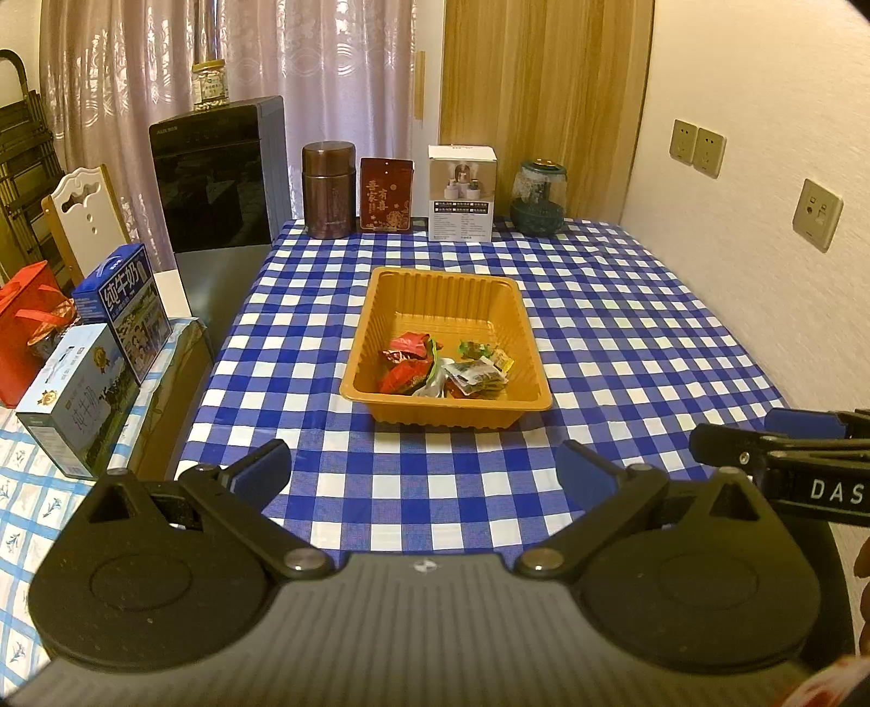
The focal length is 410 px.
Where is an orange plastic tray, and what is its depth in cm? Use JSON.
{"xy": [454, 308], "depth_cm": 61.1}
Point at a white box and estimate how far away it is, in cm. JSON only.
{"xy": [460, 209], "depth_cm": 78.8}
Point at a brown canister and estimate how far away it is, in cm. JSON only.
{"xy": [327, 163], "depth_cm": 73.1}
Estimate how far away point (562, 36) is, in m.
0.670
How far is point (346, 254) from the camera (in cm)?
76.2
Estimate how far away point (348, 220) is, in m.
0.821
